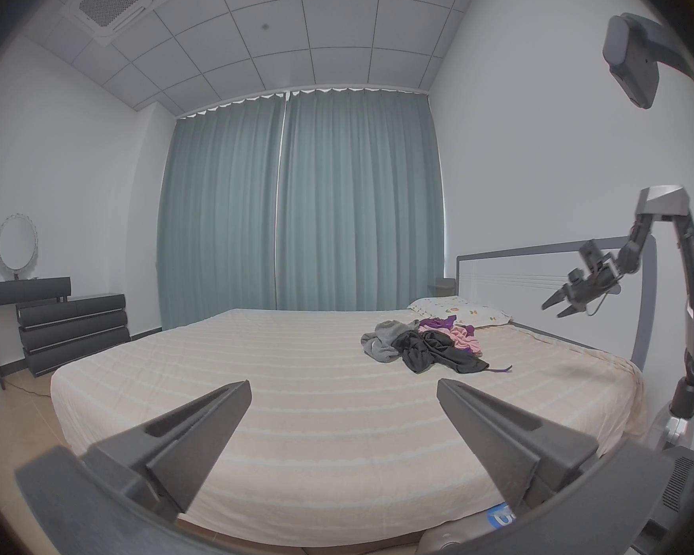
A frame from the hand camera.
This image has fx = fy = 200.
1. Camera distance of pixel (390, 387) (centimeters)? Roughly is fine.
52
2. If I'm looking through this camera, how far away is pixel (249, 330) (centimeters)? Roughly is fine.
105
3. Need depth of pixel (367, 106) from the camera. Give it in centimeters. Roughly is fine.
194
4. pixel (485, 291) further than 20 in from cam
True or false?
true
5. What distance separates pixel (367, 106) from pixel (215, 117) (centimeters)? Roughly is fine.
191
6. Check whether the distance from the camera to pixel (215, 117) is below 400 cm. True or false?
true
